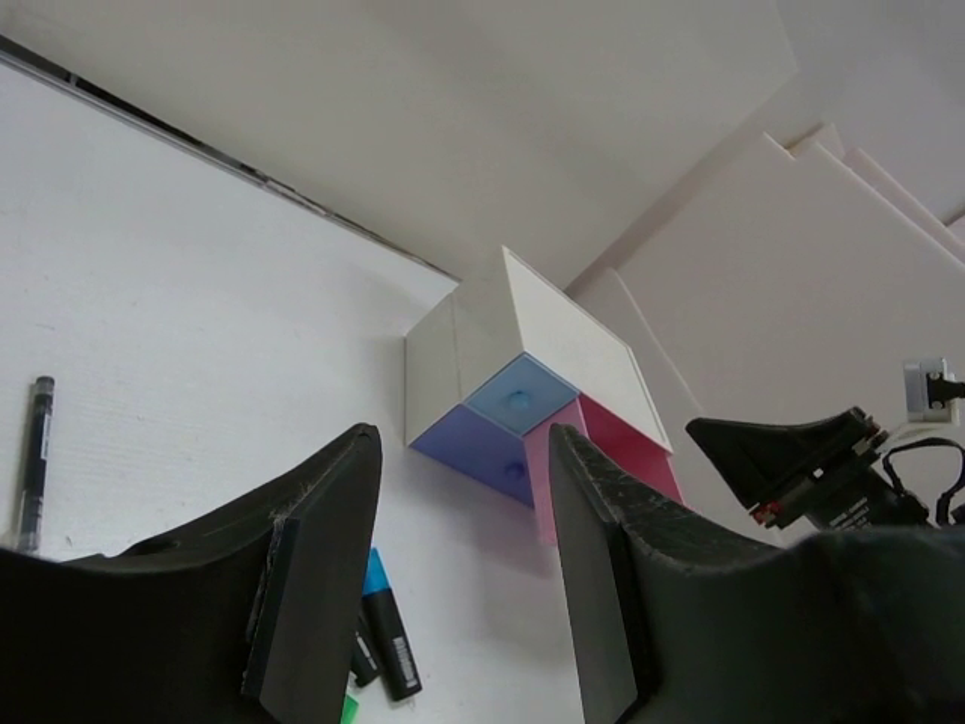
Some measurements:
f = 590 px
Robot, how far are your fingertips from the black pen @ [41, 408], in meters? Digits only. 0.311
